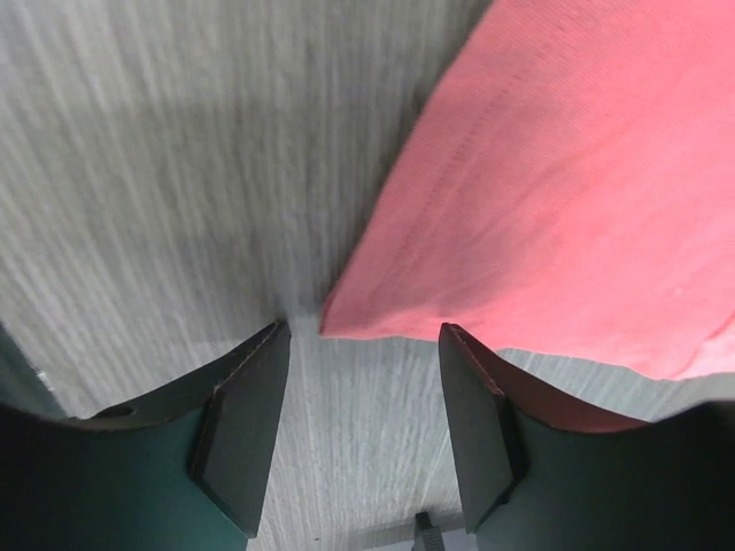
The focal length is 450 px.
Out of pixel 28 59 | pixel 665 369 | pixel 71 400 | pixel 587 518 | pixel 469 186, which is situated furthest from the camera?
pixel 665 369

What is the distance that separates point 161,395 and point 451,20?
96mm

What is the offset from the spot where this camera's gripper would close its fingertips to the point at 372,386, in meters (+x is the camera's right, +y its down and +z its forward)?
(0.004, 0.028, 0.036)

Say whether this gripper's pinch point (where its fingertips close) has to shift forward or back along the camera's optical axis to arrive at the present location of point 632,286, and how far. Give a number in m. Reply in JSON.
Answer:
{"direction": "forward", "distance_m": 0.026}

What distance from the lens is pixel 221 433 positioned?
0.083 meters

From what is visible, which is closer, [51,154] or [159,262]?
[51,154]

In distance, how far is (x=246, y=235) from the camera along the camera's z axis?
122 millimetres

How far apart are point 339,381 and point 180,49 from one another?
12.7 centimetres

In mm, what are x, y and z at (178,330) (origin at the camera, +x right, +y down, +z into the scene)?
(-60, 17, 140)

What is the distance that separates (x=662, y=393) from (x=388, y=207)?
0.222 metres

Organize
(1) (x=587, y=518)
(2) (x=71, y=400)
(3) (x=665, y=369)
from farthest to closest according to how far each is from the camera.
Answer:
(3) (x=665, y=369), (2) (x=71, y=400), (1) (x=587, y=518)

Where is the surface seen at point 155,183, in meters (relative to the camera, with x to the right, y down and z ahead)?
(-0.051, -0.022, 0.107)

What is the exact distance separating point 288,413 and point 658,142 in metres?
0.162

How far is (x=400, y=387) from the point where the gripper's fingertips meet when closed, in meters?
0.053

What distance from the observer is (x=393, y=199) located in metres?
0.124

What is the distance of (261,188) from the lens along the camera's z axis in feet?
0.375

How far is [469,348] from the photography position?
113mm

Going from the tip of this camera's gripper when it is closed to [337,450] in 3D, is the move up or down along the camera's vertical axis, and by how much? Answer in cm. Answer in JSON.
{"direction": "down", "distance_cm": 6.7}

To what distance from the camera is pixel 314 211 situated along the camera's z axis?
12.2cm

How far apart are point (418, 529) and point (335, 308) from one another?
0.719 ft

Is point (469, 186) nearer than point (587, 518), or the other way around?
point (587, 518)

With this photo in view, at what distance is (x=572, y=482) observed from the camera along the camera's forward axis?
0.055 m

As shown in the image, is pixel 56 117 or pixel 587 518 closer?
pixel 587 518

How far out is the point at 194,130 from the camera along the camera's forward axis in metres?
0.101

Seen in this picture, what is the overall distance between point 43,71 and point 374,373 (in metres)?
0.139

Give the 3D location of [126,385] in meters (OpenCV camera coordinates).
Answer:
(-0.083, 0.038, 0.152)

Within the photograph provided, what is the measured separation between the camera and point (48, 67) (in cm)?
8.6
